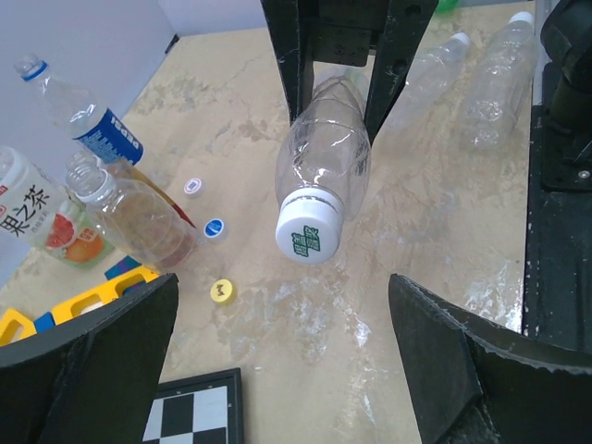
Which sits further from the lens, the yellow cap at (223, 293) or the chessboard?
Of the chessboard and the yellow cap at (223, 293), the more remote from the camera is the yellow cap.
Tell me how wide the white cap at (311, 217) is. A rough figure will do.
The white cap at (311, 217) is roughly 0.03m across.
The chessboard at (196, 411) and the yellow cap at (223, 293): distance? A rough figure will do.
The 3D distance between the chessboard at (196, 411) and the yellow cap at (223, 293) comes to 0.13m.
